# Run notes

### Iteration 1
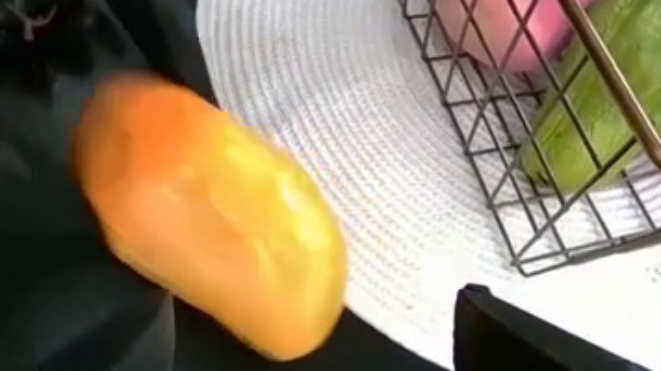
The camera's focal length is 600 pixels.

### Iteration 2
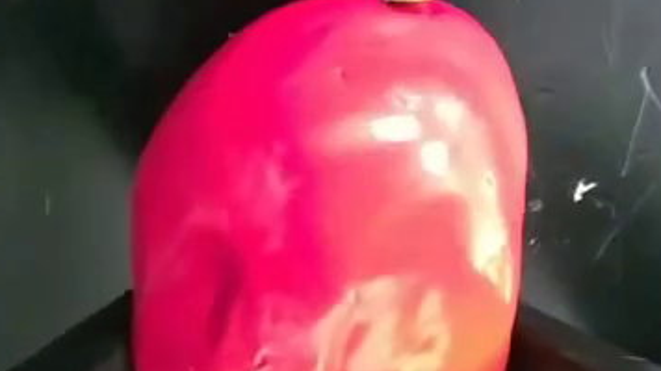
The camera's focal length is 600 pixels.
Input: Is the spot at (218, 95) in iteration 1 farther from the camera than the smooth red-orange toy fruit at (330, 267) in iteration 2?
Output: Yes
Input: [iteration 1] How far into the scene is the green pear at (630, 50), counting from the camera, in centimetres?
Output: 26.0 cm
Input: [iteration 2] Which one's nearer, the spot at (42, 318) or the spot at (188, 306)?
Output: The spot at (188, 306)
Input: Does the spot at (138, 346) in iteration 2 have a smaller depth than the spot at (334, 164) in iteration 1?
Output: Yes
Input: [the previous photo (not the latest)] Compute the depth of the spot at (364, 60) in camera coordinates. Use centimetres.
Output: 31.3 cm
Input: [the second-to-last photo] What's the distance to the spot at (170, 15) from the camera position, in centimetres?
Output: 19.3 cm
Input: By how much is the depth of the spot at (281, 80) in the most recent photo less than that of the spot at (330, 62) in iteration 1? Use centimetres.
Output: 23.6 cm
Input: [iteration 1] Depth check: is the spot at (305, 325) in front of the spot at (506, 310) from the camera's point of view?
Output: No
